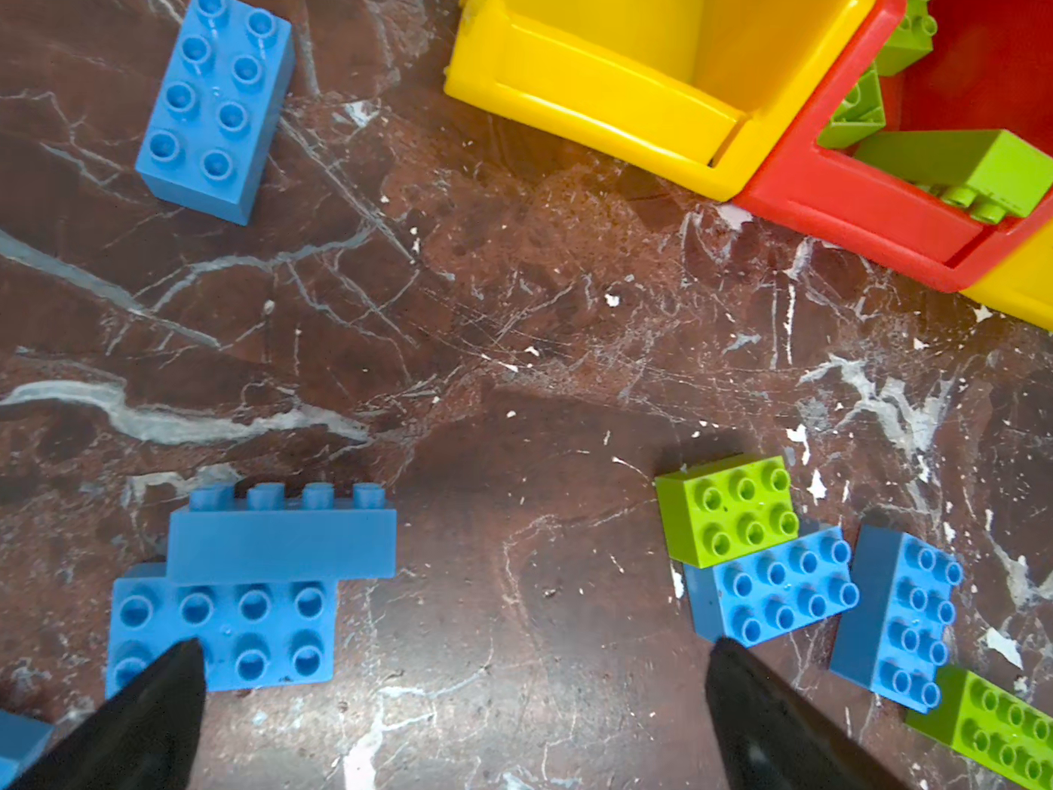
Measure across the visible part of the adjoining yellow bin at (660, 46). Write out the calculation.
Real size ≈ 12.5 cm
Opposite edges: (449, 65), (830, 65)
Apparent size = 830 - 449 = 381 px
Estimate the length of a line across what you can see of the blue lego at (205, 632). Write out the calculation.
Real size ≈ 6.4 cm
Opposite edges: (110, 628), (334, 639)
Apparent size = sqrt((334 - 110)^2 + (639 - 628)^2) = 224 px
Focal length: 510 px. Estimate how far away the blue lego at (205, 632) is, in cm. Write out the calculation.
Depth = focal length * real size / apparent size = 510 * 6.4 / 224 = 14.6 cm
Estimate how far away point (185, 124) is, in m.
0.16
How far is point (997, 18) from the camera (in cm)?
22.7
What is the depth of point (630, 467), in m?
0.21
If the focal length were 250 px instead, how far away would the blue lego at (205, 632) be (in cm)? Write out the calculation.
Depth = focal length * real size / apparent size = 250 * 6.4 / 224 = 7.1 cm
